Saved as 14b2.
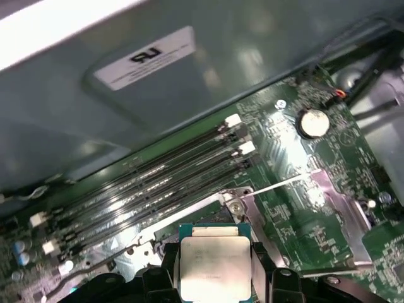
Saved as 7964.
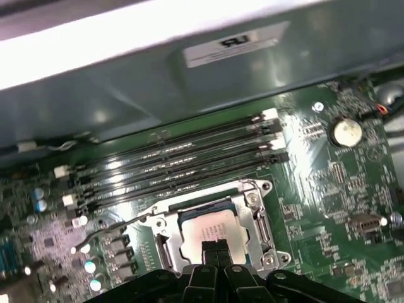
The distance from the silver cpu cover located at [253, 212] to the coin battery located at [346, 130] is 8.8 centimetres.
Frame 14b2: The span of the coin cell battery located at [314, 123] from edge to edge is 2.4 centimetres.
